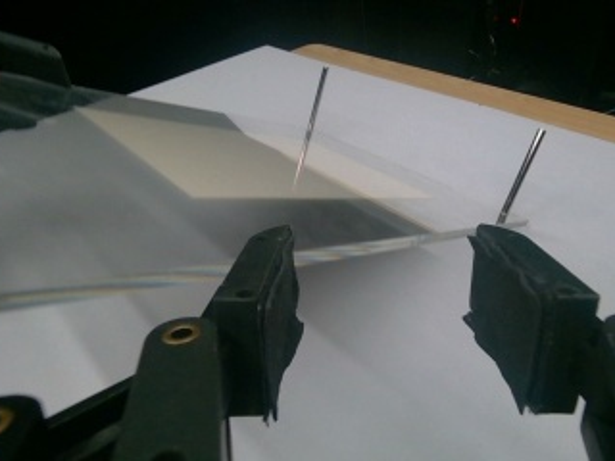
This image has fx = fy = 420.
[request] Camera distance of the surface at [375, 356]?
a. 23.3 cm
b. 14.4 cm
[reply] a.
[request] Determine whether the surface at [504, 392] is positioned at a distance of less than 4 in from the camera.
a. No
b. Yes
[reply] a.
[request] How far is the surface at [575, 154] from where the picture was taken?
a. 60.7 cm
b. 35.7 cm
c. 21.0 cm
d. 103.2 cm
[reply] b.
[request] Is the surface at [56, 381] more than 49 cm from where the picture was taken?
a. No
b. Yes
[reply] a.
